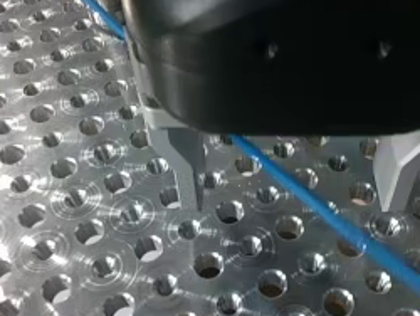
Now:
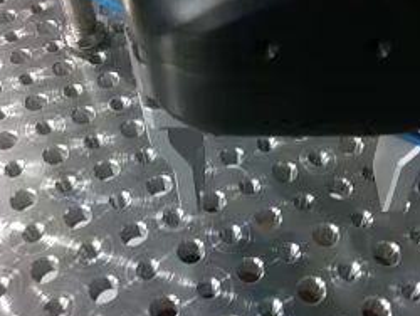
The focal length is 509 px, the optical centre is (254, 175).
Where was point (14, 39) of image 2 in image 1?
[42, 19]
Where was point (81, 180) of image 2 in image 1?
[118, 148]
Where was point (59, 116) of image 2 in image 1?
[92, 90]
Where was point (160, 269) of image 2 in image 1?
[201, 229]
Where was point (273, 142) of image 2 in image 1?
hidden
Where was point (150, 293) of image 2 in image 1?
[193, 251]
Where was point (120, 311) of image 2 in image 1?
[165, 269]
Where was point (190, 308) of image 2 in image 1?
[233, 264]
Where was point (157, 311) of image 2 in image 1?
[200, 268]
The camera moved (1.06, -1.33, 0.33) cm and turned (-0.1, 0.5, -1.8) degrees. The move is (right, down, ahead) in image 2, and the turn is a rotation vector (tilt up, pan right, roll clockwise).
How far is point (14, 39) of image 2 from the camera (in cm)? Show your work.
In image 1: (42, 19)
Lens distortion: small
Corrected for the turn = (42, 19) rotated by (0.1, -0.5, 1.8) degrees = (42, 11)
Parallax in x = 42 − 14 = 28 px
Pixels from centre = 42 − 254 = -212 px
Depth = (focal length × move right − pixels from centre × move ahead) ÷ parallax = (509 × 1.06 − (-212) × 0.33) ÷ 28 = (539.54 − (-69.96)) ÷ 28 = 609.5 ÷ 28 = 21.8 cm
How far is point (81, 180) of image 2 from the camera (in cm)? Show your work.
In image 1: (118, 148)
Lens distortion: small
Corrected for the turn = (118, 148) rotated by (0.1, -0.5, 1.8) degrees = (114, 143)
Parallax in y = 143 − 180 = -37 px
Pixels from centre = 143 − 175 = -32 px
Depth = (focal length × move down − pixels from centre × move ahead) ÷ parallax = (509 × (-1.33) − (-32) × 0.33) ÷ (-37) = (-676.97 − (-10.56)) ÷ (-37) = -666.41 ÷ (-37) = 18.0 cm
